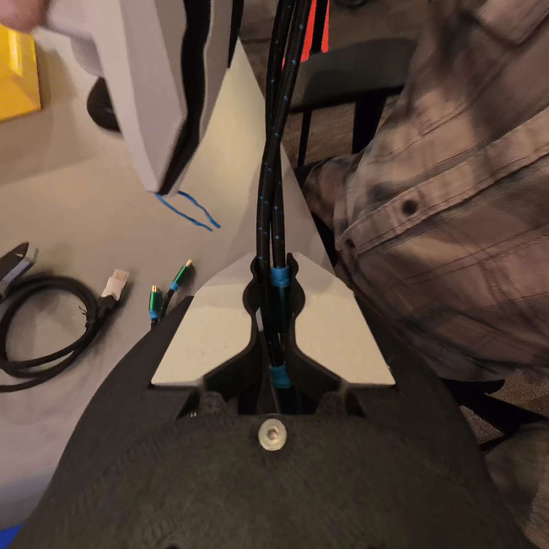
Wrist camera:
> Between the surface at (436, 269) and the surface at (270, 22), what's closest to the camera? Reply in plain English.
The surface at (436, 269), I think.
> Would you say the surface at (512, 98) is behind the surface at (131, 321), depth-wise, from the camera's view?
No
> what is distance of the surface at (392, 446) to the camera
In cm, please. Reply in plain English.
It's about 4.7 centimeters away.
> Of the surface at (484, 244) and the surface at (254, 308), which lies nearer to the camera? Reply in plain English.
The surface at (254, 308) is closer.
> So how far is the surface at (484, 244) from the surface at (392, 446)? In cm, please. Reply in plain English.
About 19.2 centimeters, straight-line.
